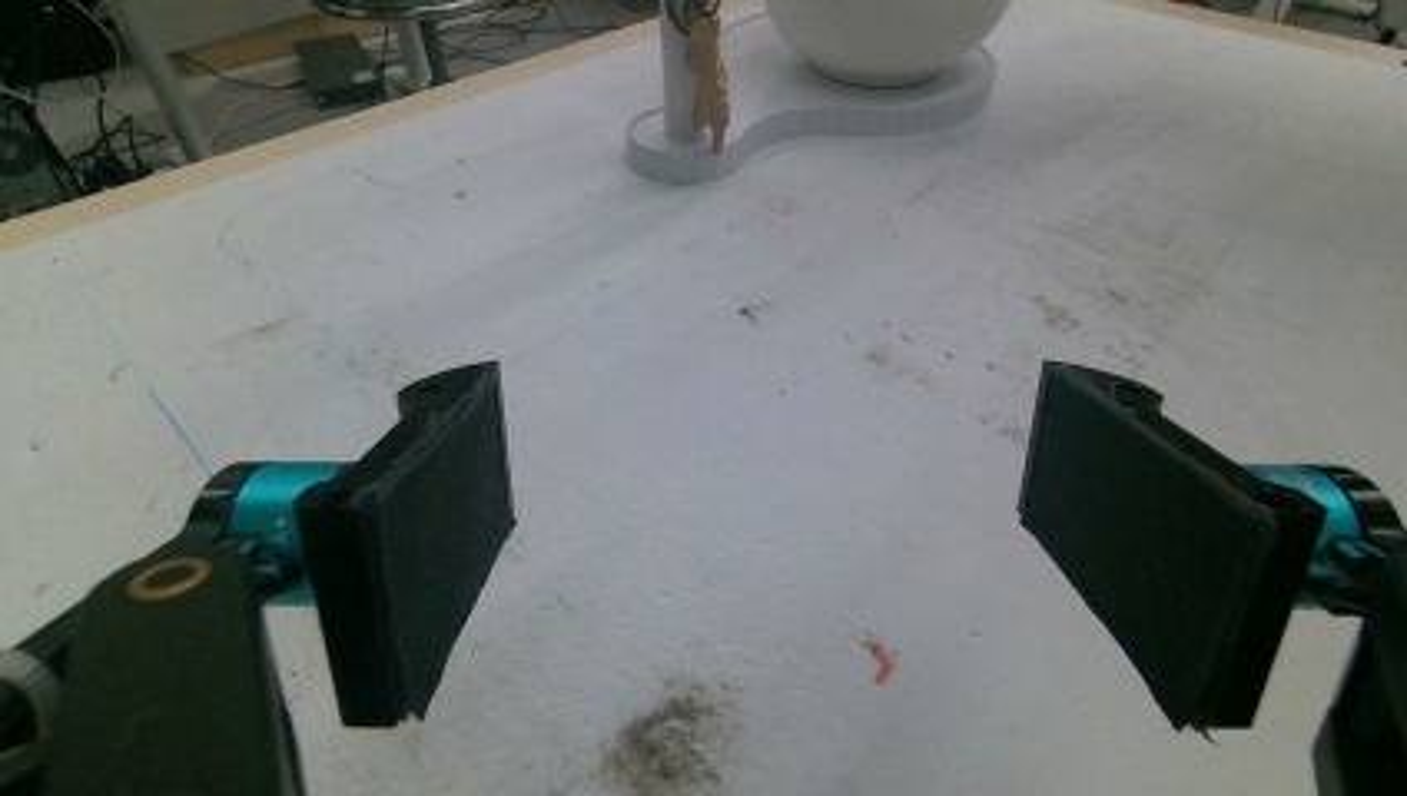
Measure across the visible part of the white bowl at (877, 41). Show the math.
Actual size: about 9.8 cm
Edge pixels: (788, 43), (980, 43)
Apparent size = 980 - 788 = 192 px
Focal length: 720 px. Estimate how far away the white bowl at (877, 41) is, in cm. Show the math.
Distance from the camera = focal length * actual size / apparent size = 720 * 9.8 / 192 = 36.8 cm
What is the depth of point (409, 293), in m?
0.276
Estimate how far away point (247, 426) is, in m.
0.226
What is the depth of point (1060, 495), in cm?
9.8
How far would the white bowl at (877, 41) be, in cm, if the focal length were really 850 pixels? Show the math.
Distance from the camera = focal length * actual size / apparent size = 850 * 9.8 / 192 = 43.4 cm
